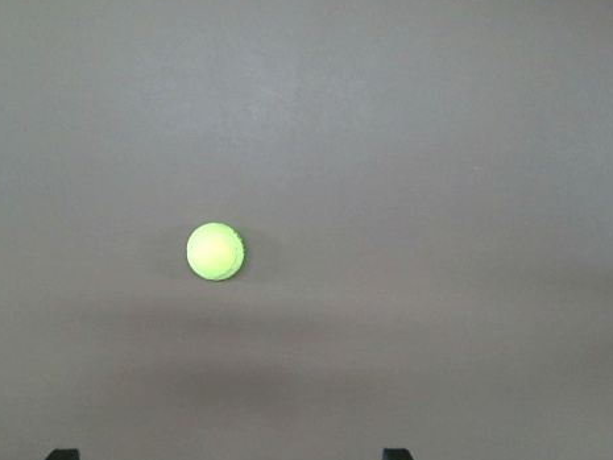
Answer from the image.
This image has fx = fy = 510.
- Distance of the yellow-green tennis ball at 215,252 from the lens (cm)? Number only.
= 55.8
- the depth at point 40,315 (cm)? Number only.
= 59.7
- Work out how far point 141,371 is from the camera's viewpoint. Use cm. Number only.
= 61.4
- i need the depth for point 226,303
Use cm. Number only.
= 61.6
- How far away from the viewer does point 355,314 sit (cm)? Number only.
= 63.0
